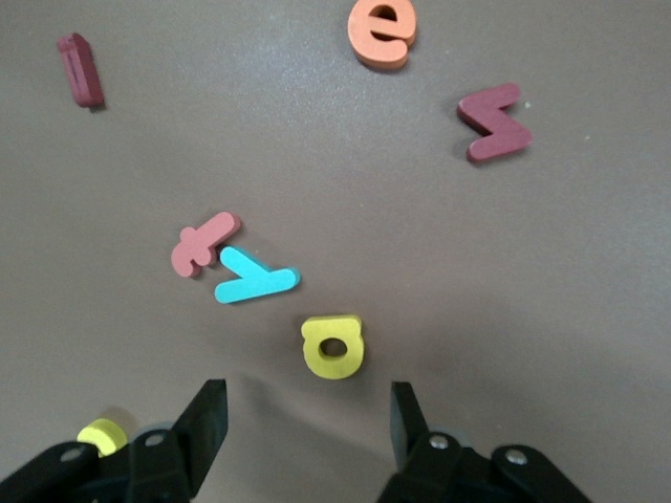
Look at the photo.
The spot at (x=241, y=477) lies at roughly 18.3 cm from the camera.
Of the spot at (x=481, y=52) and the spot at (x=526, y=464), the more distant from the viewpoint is the spot at (x=481, y=52).
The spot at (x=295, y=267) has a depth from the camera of 17.1 cm.
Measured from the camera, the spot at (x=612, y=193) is 15.3 cm away.
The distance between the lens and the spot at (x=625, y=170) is 15.2 cm.
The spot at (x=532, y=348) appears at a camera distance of 16.2 cm.
